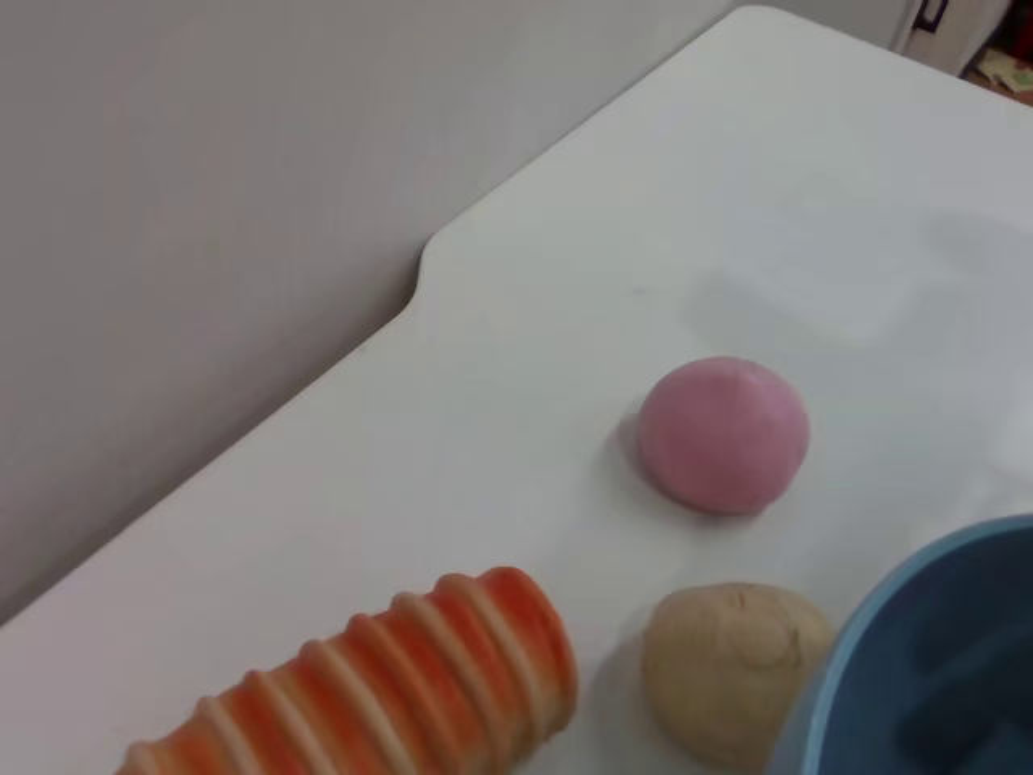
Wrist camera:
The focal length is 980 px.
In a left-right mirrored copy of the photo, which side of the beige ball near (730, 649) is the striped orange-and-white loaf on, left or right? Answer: right
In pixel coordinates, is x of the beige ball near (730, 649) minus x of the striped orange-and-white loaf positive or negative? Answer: positive
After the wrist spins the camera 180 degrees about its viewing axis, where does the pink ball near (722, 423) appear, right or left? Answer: left
